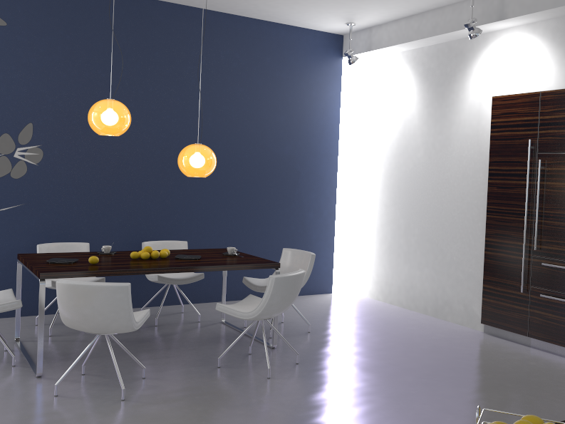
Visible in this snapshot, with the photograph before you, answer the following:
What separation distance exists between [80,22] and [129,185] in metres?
1.82

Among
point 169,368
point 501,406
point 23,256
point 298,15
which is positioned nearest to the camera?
point 501,406

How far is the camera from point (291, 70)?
26.4 ft

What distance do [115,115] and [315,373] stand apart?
8.81 feet

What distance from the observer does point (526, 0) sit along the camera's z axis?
5886 mm

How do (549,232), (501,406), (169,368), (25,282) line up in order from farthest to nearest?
(25,282) → (549,232) → (169,368) → (501,406)

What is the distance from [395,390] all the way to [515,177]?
8.94ft

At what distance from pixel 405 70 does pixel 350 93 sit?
3.73 ft

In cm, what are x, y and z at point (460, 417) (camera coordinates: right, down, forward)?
(120, 138, 428)

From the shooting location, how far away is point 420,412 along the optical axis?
433 centimetres

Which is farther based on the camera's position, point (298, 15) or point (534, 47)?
point (298, 15)

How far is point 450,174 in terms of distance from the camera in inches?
281

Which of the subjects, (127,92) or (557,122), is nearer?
(557,122)

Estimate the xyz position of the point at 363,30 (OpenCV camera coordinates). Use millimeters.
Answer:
(1047, -2344, 8054)

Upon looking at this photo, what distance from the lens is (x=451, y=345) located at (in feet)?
20.1

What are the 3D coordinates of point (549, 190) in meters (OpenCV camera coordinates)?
(2.54, -0.20, 5.94)

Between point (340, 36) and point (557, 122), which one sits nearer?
point (557, 122)

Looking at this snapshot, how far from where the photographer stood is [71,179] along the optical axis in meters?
6.80

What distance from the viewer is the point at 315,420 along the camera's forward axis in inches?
163

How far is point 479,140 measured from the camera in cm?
677

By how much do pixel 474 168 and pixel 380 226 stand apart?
5.72 ft

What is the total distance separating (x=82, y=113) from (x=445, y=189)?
4.12m

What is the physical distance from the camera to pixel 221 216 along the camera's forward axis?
771cm
